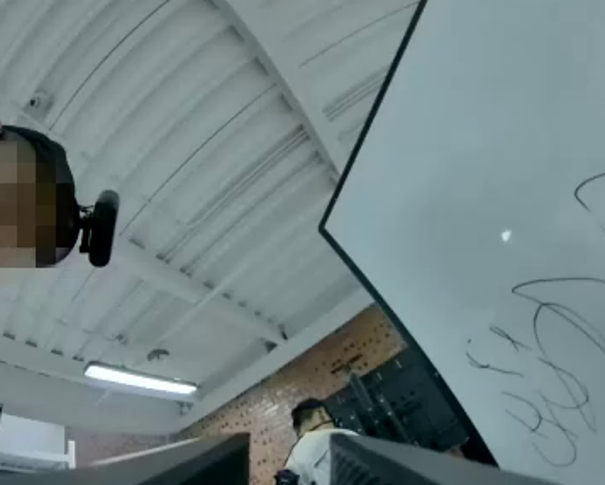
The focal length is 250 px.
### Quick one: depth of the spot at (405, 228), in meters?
0.458 meters

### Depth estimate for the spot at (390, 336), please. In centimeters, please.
232.8 centimeters

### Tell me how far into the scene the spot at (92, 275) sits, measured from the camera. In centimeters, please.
161.8 centimeters

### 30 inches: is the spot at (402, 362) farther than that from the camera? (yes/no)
Yes

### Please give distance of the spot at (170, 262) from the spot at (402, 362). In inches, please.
74.4 inches

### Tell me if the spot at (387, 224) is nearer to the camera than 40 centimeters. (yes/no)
No

